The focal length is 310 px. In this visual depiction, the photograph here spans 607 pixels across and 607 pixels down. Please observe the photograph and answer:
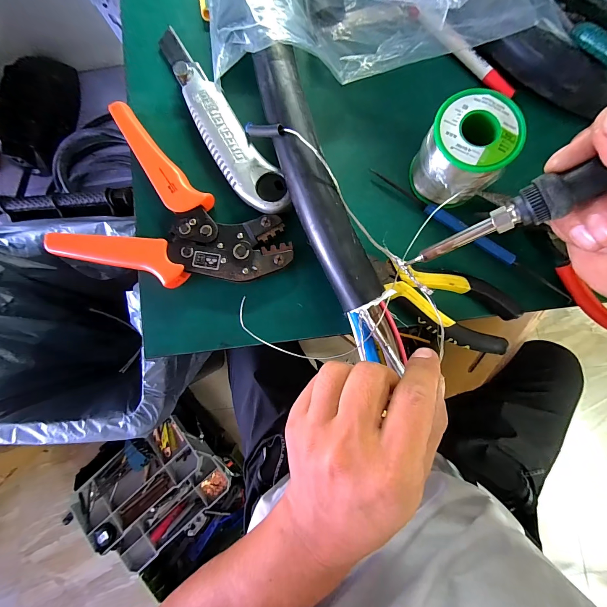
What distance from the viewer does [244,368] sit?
1.745 ft

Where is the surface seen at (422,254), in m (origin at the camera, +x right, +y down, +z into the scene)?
(0.073, -0.030, 0.190)

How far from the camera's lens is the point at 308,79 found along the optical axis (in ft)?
0.88

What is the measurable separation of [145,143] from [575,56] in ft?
1.04

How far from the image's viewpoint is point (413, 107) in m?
0.25

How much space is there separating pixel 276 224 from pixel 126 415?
0.49 m

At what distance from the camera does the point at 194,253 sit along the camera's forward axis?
0.23 m

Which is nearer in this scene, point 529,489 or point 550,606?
point 550,606

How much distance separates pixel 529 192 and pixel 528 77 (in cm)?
15.5

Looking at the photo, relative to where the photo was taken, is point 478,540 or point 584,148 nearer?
point 584,148

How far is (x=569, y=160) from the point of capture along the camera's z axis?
14.6 centimetres

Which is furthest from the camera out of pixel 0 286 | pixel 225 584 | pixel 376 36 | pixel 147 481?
pixel 147 481

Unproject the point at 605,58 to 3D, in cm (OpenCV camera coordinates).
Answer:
(20.4, -16.5, 20.9)

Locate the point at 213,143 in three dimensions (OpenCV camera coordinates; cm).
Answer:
(-6.9, -12.3, 23.8)

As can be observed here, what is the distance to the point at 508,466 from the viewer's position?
1.402ft

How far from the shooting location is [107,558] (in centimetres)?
98.8

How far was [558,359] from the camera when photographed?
1.731ft

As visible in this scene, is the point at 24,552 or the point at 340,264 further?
the point at 24,552

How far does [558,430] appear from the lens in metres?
0.48

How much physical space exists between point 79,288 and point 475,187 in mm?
892

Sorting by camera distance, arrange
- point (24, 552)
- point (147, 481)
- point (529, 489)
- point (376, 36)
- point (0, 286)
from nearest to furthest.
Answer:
point (376, 36) < point (529, 489) < point (0, 286) < point (147, 481) < point (24, 552)

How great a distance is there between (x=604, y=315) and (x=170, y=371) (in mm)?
578

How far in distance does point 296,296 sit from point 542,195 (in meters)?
0.16
